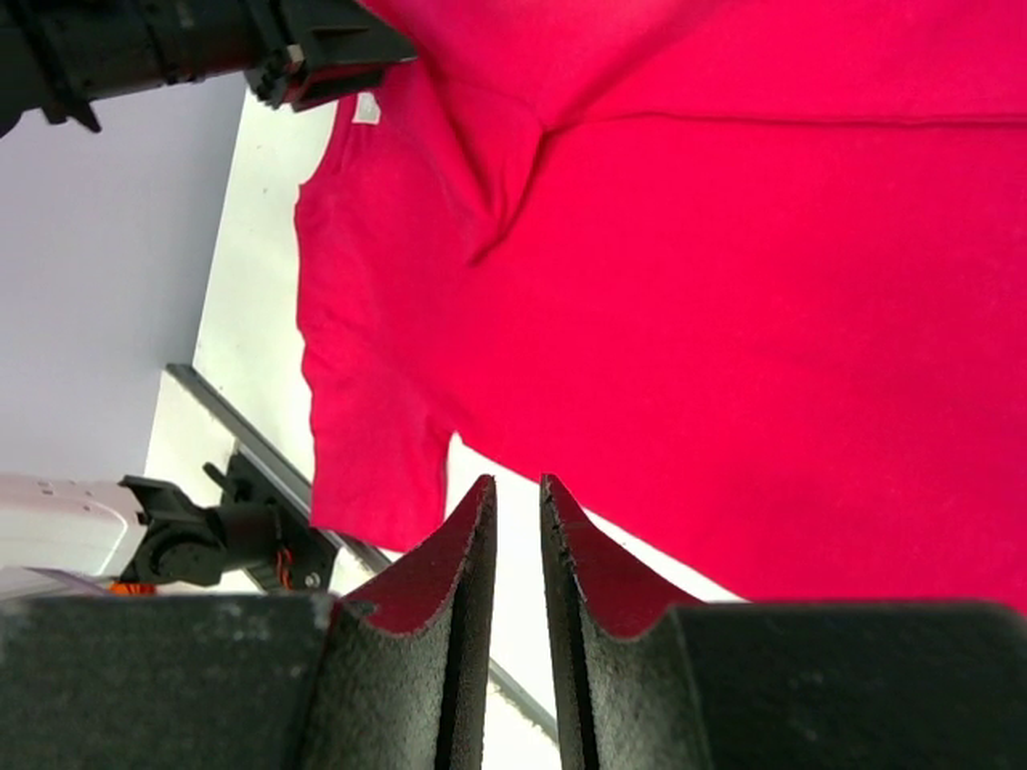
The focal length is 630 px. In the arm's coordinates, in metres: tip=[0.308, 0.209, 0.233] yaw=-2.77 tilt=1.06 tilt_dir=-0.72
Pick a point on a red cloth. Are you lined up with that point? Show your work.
Red cloth: pixel (690, 255)
Spot straight below the gripper: (801, 432)
Offset right in the picture ≈ -0.058 m
Offset up in the picture ≈ 0.098 m
Picture right, in the arm's axes = (cos(yaw), sin(yaw)) = (cos(-2.77), sin(-2.77)) = (-0.932, -0.363)
Picture up, in the arm's axes = (-sin(yaw), cos(yaw)) = (0.363, -0.932)
Move = offset right × picture right + offset up × picture up = -0.058 × (-0.932, -0.363) + 0.098 × (0.363, -0.932) = (0.090, -0.070) m
Goal = tip + move = (0.308, 0.209) + (0.090, -0.070) = (0.398, 0.139) m
Length of the move = √(0.090² + (-0.070)²) = 0.114 m
Lined up (within 0.02 m)? 0.114 ≥ 0.02, so no
